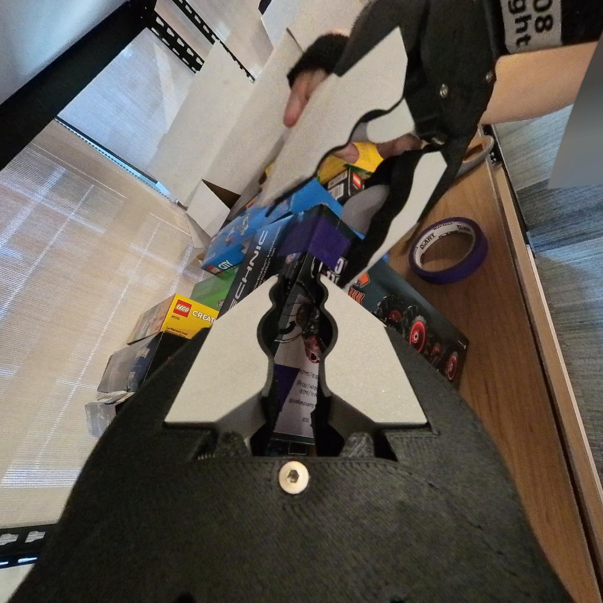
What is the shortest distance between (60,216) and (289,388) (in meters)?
0.64

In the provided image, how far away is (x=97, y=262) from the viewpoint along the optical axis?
54.1 centimetres

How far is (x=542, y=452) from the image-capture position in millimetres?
226

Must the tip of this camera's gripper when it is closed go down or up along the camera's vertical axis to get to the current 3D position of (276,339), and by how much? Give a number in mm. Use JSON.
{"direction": "down", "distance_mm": 36}

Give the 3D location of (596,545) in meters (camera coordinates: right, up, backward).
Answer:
(0.228, -0.189, -0.196)

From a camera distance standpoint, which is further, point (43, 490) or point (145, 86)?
point (145, 86)

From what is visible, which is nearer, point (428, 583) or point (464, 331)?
point (428, 583)

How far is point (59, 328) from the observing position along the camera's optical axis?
0.47 meters

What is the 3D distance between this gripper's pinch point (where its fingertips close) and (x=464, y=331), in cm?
26.2

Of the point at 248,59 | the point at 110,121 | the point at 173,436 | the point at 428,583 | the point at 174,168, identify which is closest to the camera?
the point at 428,583

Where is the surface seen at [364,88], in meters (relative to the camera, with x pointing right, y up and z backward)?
(0.029, 0.098, -0.117)

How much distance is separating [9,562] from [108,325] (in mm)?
358

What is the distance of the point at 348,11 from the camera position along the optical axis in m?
0.38

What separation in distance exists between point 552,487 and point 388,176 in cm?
28.9

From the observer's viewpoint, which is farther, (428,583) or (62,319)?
(62,319)

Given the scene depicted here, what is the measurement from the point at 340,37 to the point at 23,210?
0.64 m

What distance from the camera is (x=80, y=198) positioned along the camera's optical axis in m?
0.54

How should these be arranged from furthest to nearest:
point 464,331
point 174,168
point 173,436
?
point 174,168
point 464,331
point 173,436

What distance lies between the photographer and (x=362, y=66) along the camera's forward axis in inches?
4.44

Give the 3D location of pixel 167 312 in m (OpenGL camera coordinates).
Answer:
(-0.181, -0.015, -0.341)

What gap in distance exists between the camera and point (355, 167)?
39.7 cm

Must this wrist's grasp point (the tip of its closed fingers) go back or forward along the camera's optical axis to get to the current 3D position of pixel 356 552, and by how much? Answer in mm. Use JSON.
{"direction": "back", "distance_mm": 112}

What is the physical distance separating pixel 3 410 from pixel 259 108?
67.6 cm

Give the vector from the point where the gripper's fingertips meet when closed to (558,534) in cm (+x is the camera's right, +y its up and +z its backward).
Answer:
(20.6, -20.1, -4.9)

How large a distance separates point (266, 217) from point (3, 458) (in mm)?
540

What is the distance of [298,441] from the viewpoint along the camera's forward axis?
153 mm

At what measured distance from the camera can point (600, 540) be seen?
19.5cm
